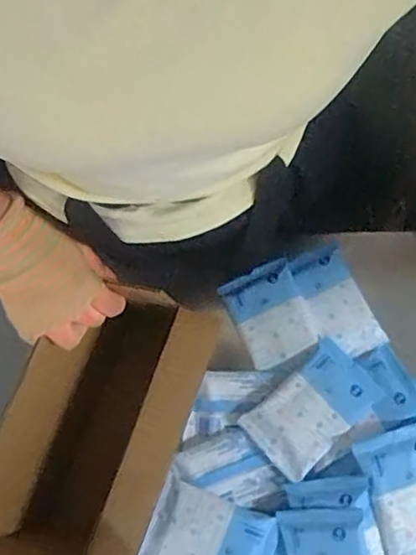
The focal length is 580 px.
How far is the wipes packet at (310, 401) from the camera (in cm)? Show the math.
Endpoints: (264, 454), (357, 363)
True size ≈ 13.7 cm
Size in the image = √((357 − 264)² + (454 − 363)²) = 130 px
Depth = focal length × true size / size in the image = 580 × 13.7 / 130 = 61.1 cm
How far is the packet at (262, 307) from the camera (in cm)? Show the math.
Endpoints: (250, 272), (291, 358)
True size ≈ 10.6 cm
Size in the image = √((291 − 250)² + (358 − 272)²) = 95 px
Depth = focal length × true size / size in the image = 580 × 10.6 / 95 = 64.7 cm
